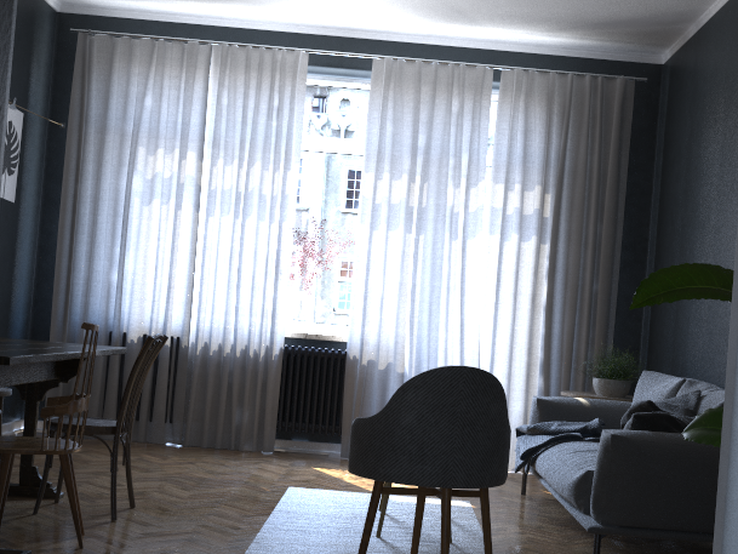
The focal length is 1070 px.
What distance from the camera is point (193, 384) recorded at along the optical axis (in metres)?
7.36

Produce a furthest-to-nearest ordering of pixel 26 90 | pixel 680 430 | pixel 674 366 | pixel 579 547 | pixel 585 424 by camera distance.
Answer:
pixel 26 90
pixel 674 366
pixel 585 424
pixel 579 547
pixel 680 430

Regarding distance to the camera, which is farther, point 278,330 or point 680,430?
point 278,330

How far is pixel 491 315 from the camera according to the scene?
738 centimetres

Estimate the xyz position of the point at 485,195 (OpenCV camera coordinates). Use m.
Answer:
(0.85, -0.59, 7.81)

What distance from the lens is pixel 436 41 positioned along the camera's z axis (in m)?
7.64

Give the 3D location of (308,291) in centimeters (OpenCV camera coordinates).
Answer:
(-44, 11, 781)

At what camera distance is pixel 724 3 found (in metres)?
6.18

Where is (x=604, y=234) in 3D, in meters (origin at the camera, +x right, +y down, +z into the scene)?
(1.62, -0.29, 7.35)

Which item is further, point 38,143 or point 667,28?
point 38,143

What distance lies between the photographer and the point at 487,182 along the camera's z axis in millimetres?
7813

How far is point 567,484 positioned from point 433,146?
11.3 feet

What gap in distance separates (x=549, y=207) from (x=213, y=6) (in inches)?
105

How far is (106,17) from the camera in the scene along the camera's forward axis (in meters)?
7.72

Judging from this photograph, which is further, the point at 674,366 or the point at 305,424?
the point at 305,424

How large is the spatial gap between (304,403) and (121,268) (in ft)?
5.11

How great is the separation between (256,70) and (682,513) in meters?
4.60

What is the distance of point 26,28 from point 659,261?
4457 millimetres

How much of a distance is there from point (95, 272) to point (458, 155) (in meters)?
2.63

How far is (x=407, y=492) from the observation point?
413 centimetres

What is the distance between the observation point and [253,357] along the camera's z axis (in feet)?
24.3

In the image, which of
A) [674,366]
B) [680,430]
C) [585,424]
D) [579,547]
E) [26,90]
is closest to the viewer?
[680,430]

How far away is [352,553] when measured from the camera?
14.2 ft
